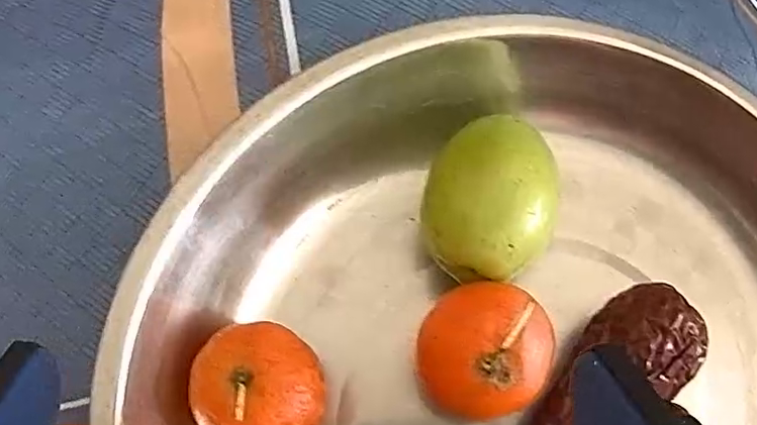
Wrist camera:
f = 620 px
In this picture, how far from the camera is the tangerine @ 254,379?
about 14.5 cm
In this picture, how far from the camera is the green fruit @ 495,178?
about 15.6 cm
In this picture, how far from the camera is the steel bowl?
about 18.3 cm
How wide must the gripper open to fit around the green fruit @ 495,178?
about 3.6 cm
